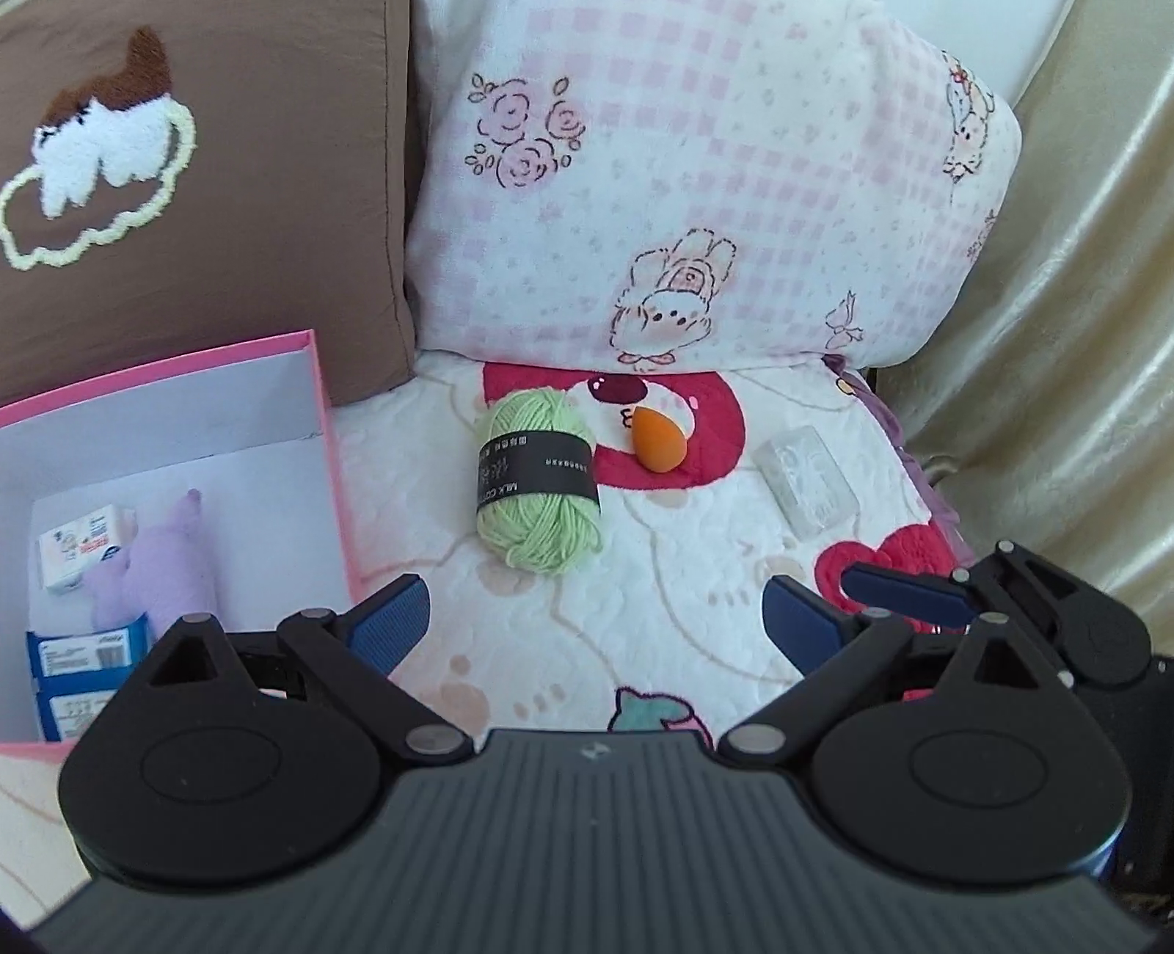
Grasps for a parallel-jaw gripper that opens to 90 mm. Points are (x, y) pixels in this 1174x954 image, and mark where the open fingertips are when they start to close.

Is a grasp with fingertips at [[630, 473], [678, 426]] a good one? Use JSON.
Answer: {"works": true}

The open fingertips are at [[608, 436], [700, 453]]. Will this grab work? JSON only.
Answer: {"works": true}

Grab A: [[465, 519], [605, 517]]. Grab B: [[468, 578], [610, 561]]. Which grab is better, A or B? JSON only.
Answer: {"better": "A", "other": "slips"}

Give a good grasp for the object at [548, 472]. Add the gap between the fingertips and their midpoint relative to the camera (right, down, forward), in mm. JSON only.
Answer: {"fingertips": [[464, 477], [602, 482]], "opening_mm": 90, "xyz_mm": [-36, 18, 348]}

